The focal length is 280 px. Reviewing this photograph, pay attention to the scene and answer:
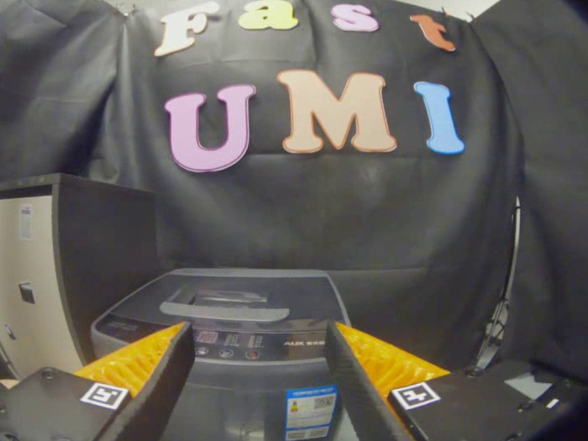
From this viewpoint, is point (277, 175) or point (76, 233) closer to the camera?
point (76, 233)

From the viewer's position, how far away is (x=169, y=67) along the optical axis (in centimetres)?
73.0

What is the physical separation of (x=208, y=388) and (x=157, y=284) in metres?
0.285

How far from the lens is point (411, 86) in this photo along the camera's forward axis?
73.6cm

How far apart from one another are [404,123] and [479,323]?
2.695ft

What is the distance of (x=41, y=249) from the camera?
25.9cm

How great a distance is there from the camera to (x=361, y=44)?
0.733 meters

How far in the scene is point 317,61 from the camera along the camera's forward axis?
0.732 meters

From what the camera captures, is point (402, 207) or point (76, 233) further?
point (402, 207)

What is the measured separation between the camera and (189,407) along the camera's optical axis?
0.857ft

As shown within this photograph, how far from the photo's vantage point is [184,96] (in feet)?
2.393

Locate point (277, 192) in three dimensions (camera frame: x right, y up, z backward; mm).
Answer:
(-43, 85, -732)

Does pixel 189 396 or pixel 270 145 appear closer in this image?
pixel 189 396

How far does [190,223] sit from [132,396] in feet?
2.335

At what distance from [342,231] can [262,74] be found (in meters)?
0.588

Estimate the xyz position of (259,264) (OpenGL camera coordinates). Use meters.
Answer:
(-0.092, -0.137, -0.738)

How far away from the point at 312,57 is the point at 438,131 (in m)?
0.474

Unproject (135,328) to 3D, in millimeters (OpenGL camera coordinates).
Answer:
(-217, -174, -310)

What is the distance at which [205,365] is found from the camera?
0.860 feet

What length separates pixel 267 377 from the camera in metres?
0.264

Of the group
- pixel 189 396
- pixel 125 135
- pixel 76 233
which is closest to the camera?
pixel 189 396

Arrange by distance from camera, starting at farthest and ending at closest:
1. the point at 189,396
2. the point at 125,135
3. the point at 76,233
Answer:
the point at 125,135 → the point at 76,233 → the point at 189,396

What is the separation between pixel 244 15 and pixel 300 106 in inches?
20.83
